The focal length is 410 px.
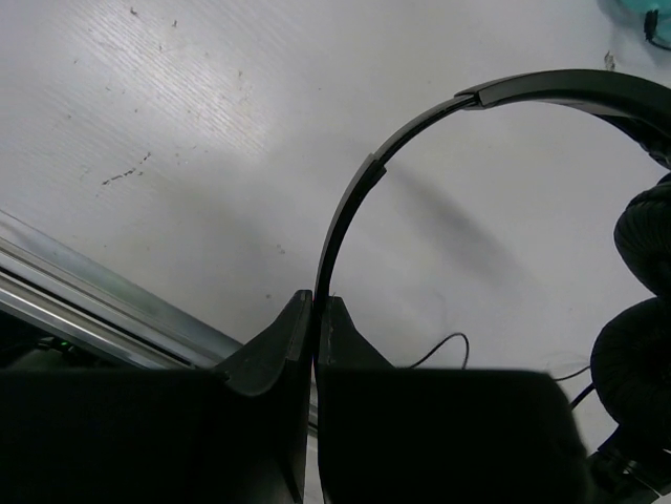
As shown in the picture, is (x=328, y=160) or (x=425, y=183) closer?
(x=328, y=160)

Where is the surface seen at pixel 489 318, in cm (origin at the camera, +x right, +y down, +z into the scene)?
(14.9, 6.1, 39.7)

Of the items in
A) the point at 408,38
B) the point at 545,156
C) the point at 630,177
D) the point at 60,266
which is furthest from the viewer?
the point at 630,177

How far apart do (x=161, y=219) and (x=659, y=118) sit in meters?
0.289

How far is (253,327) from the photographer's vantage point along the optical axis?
1.114 feet

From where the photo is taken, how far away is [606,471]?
16.3 centimetres

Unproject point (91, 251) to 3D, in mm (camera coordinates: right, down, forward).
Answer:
(-176, -3, 295)

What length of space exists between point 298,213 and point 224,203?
57mm

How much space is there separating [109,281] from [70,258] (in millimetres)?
30

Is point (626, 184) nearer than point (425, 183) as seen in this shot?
No

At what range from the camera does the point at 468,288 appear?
0.383m

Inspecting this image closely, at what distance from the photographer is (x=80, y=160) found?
0.279m

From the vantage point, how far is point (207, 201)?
0.307 metres

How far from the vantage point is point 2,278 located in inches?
11.33

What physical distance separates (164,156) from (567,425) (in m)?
0.308

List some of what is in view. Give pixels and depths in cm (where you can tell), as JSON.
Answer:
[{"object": "thin headband", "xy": [346, 209], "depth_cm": 12.4}, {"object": "table", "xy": [211, 125], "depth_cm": 29.5}, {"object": "headphones", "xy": [417, 124]}]

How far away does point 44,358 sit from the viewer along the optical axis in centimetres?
27.5

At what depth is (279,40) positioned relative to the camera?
0.963ft
